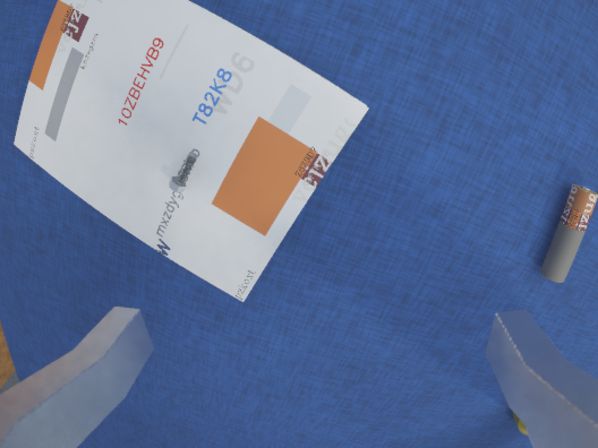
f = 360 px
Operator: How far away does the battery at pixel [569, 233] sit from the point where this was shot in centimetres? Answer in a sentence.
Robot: The battery at pixel [569, 233] appears at a camera distance of 19.6 cm.
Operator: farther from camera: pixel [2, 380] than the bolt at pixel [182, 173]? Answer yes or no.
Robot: yes
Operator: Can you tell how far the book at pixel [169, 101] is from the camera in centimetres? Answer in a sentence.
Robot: The book at pixel [169, 101] has a depth from the camera of 19.6 cm.
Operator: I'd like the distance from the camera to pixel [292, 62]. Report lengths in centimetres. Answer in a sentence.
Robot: The distance between the lens and pixel [292, 62] is 18.0 cm.
